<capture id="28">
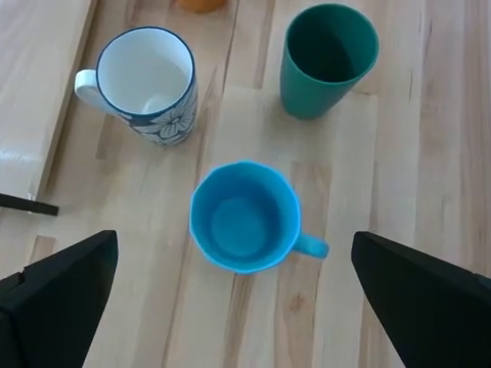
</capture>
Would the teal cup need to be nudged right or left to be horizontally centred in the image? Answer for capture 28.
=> Left
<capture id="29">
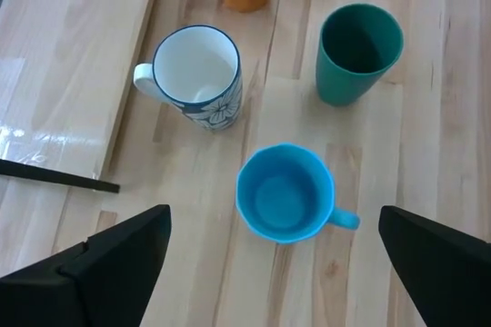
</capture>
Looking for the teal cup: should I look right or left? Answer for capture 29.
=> Right
